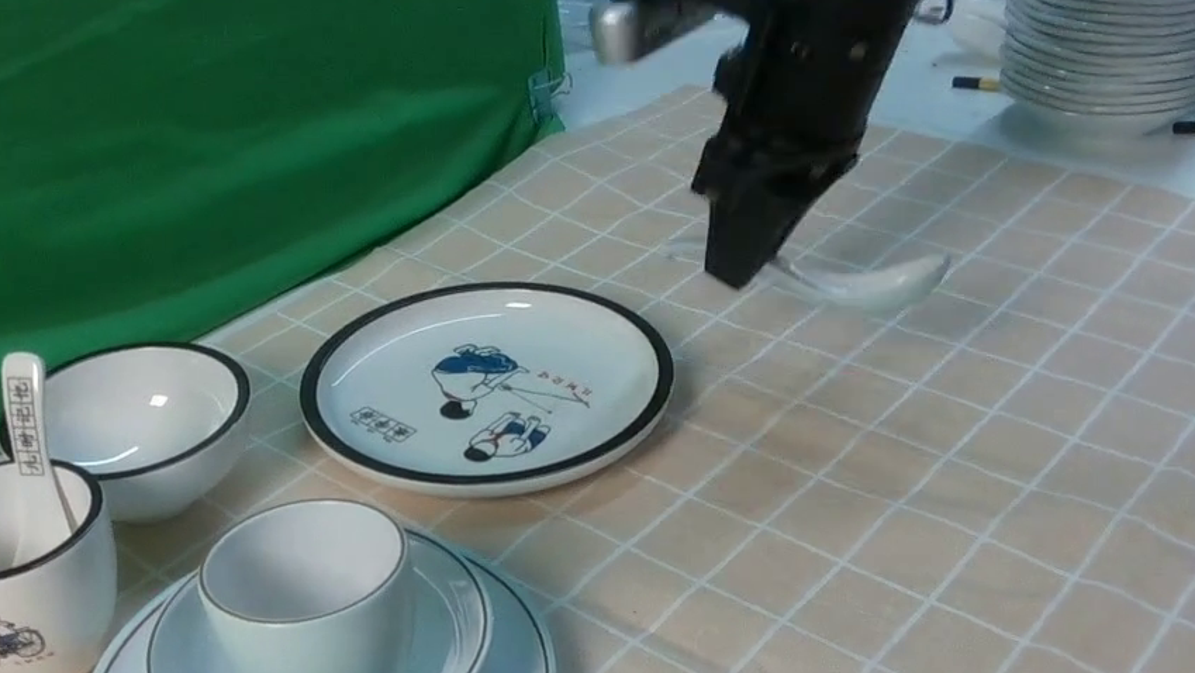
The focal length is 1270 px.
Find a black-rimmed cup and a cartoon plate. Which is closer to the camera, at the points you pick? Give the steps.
Black-rimmed cup: at (20, 611), depth ≈ 47.0 cm
Cartoon plate: at (489, 386), depth ≈ 66.8 cm
Depths: 47.0 < 66.8
Closer: black-rimmed cup
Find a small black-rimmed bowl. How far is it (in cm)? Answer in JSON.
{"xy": [145, 404], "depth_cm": 62.0}
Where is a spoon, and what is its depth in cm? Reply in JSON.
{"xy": [45, 513], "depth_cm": 51.5}
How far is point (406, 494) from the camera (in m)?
0.606
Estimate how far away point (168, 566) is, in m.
0.576
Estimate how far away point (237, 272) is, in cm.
75.3
